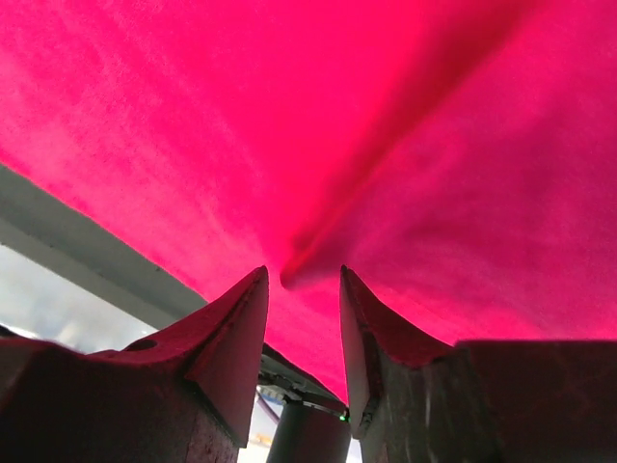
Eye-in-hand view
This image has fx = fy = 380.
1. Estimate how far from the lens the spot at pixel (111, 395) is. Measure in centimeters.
Roughly 4.6 centimeters.
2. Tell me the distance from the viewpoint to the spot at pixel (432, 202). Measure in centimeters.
Depth: 11.9 centimeters.
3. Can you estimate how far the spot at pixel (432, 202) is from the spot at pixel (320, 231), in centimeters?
They're about 4.6 centimeters apart.
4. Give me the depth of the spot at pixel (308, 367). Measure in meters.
I'd estimate 0.270 meters.
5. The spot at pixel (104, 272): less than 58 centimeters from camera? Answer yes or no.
yes
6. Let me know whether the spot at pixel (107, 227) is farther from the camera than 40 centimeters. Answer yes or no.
no
